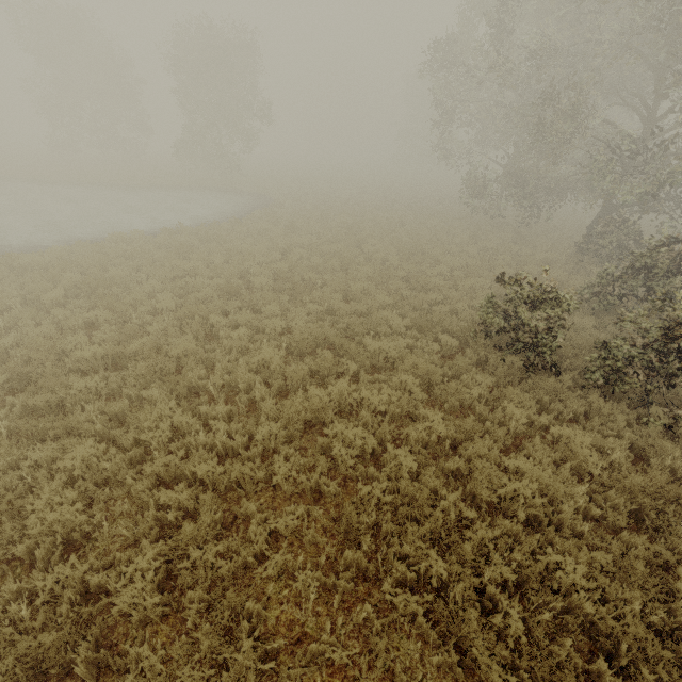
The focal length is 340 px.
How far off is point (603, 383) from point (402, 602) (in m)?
6.53

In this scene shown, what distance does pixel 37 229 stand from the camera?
16484mm

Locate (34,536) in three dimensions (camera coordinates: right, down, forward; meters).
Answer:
(-3.84, 2.45, 4.27)

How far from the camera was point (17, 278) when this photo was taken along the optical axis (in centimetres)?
1048

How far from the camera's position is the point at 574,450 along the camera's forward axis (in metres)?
6.09

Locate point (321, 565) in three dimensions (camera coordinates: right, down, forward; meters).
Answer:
(-0.26, 2.92, 4.43)

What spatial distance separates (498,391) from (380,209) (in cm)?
1971

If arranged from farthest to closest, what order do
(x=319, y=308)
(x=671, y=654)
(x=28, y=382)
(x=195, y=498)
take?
(x=319, y=308) > (x=28, y=382) > (x=195, y=498) > (x=671, y=654)

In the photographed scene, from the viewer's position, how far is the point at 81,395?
6285 mm

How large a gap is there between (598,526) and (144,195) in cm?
3035

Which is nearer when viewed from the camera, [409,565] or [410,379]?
[409,565]

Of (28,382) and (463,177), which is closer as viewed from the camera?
(28,382)

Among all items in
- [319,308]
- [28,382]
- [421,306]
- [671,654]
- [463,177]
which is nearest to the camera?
[671,654]

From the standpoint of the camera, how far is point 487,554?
14.8 feet

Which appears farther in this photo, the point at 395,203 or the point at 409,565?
the point at 395,203

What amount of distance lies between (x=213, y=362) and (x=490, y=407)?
6.33 meters

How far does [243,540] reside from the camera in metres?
4.73

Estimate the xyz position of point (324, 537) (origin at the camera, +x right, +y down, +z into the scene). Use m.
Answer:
(-0.24, 2.81, 4.87)

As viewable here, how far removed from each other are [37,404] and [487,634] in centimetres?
767

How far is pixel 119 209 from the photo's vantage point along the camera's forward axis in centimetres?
2122

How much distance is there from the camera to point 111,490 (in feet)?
17.2

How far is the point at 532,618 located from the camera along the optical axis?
3.95 meters
